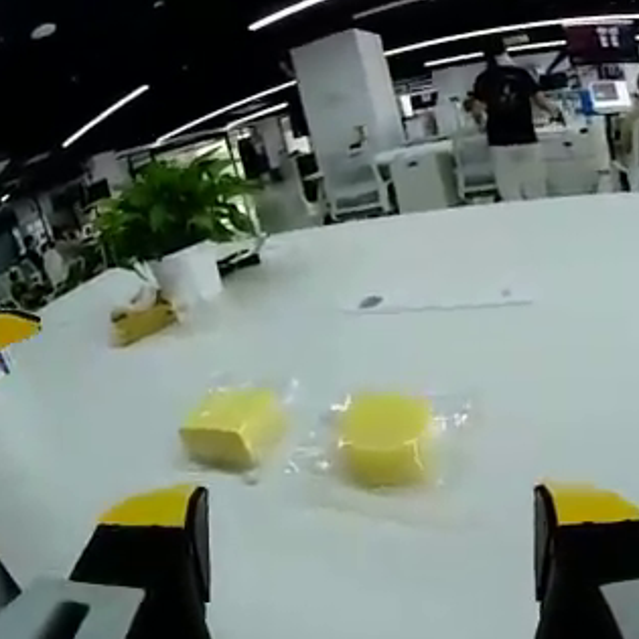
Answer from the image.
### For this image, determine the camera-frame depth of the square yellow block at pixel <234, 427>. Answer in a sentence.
That's 37 centimeters.

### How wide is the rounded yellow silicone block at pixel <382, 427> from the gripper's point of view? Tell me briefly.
Close to 7 centimeters.

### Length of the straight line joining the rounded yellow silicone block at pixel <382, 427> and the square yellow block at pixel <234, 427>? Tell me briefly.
Roughly 14 centimeters.

